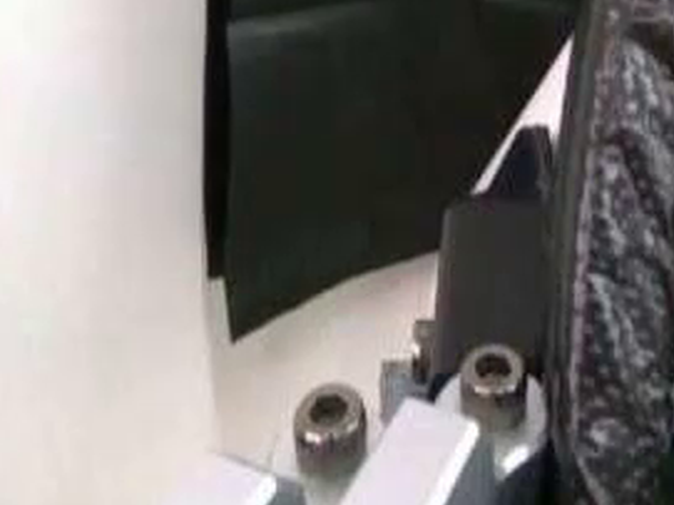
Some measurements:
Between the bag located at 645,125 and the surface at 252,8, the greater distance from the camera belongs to the surface at 252,8.
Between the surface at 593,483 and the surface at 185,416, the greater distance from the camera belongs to the surface at 185,416.
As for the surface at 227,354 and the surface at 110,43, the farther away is the surface at 227,354.
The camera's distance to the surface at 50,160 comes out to 382 mm.
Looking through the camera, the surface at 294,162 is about 372 mm away.
